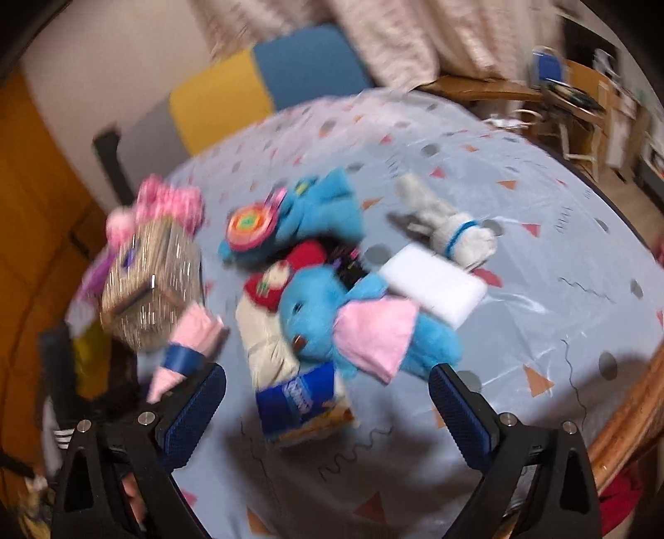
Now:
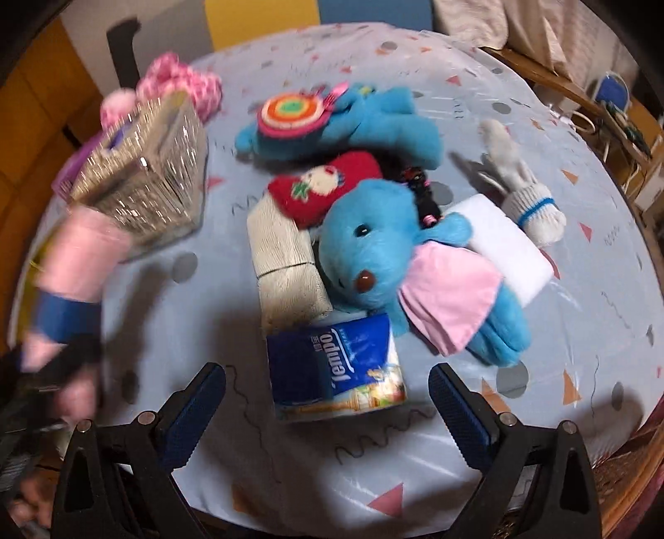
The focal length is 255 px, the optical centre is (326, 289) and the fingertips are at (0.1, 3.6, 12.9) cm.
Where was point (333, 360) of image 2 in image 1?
[297, 401]
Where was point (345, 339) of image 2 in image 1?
[305, 384]
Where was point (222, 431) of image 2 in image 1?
[236, 466]
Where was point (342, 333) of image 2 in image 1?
[302, 380]
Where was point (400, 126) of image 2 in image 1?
[329, 214]
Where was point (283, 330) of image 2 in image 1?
[266, 386]
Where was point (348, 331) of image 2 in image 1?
[306, 378]
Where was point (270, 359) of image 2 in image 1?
[259, 406]
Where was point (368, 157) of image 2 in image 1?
[311, 245]
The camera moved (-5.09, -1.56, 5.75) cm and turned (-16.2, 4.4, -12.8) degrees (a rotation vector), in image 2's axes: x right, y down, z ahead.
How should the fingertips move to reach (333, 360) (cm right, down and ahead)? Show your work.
In image 1: (297, 401)
Lens distortion: too large to triangulate
Estimated depth ≈ 13.2 cm
Right of the camera = (x - centre x) · depth / focal length = (333 - 326) · 13.2 / 255 = 0.4 cm
Down from the camera = (y - centre y) · depth / focal length = (360 - 289) · 13.2 / 255 = 3.7 cm
From the fingertips = (right, down, depth) - fingertips = (0.4, 3.7, 13.2) - (0.1, 3.6, 12.9) = (0.3, 0.1, 0.3) cm
Would the fingertips close on that exact spot? yes
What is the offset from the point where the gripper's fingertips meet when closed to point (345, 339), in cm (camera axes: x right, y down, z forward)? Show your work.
In image 1: (305, 384)
Lens distortion: small
Without the rotation = (305, 384) rotated by (16.2, -4.4, 12.8) degrees = (275, 300)
Parallax in x = 275 - 345 = -70 px
Pixels from centre = 275 - 326 = -51 px
Depth = (focal length · move right - pixels from centre · move ahead) / parallax = (255 · (-5.09) - (-51) · 5.75) / (-70) = (-1297.95 - (-293.25)) / (-70) = -1004.7 / (-70) = 14.4 cm
Right of the camera = (x - centre x) · depth / focal length = (345 - 326) · 14.4 / 255 = 1.1 cm
Down from the camera = (y - centre y) · depth / focal length = (339 - 289) · 14.4 / 255 = 2.8 cm
From the fingertips = (right, down, depth) - fingertips = (1.1, 2.8, 14.4) - (0.1, 3.6, 12.9) = (1.0, -0.8, 1.5) cm
Would the fingertips close on that exact spot? no
